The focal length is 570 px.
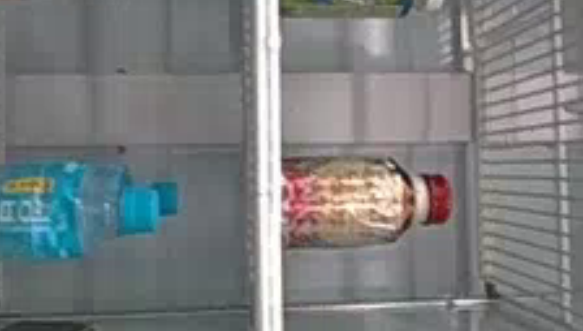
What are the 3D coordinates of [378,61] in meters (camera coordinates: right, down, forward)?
(0.109, -0.130, 0.700)

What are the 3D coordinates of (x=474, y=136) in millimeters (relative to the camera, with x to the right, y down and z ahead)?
(226, -35, 693)

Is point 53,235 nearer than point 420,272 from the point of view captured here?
Yes

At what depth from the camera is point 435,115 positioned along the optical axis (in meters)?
0.689

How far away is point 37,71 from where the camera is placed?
2.185 feet

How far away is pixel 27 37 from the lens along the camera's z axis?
0.663m

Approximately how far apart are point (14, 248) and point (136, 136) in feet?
1.032

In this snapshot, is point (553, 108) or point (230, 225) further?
point (230, 225)

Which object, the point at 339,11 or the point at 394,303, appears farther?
the point at 394,303

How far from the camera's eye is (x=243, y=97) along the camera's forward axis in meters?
0.661

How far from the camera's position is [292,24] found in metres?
0.691

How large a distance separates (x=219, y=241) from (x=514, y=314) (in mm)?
347

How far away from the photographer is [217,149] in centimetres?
68.1

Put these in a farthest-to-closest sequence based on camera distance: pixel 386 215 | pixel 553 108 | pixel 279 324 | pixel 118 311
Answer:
pixel 118 311 > pixel 553 108 > pixel 386 215 > pixel 279 324

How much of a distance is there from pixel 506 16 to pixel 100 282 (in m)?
0.580

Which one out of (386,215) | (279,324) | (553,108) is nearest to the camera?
(279,324)

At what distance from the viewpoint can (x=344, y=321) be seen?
612 millimetres

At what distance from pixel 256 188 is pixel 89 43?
0.435 metres

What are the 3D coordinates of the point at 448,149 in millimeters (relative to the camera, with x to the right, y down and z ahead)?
(198, -20, 707)

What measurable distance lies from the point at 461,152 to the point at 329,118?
177 mm

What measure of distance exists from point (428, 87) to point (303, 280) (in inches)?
11.02

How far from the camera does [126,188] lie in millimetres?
378

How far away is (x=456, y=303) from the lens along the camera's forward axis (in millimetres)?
669
